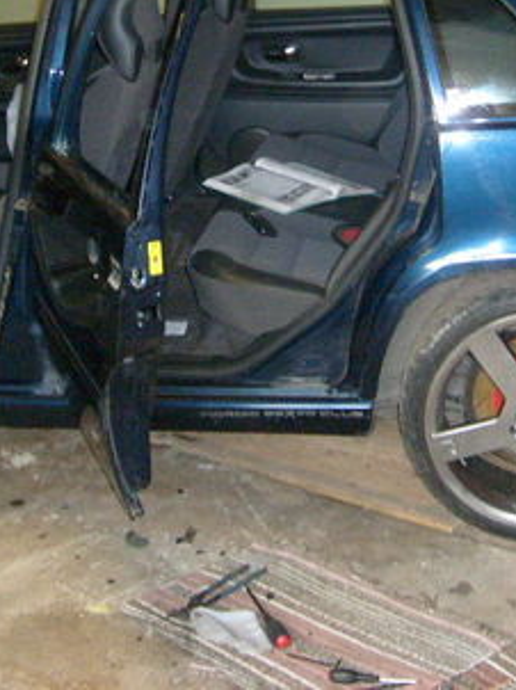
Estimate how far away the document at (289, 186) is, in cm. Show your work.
Edge pixels: (202, 183), (376, 194)
Real size ≈ 46.0 cm
Apparent size = √((376 - 202)² + (194 - 183)²) = 174 px
Focal length ≈ 1480 px
Depth = focal length · real size / apparent size = 1480 · 46.0 / 174 = 391.3 cm
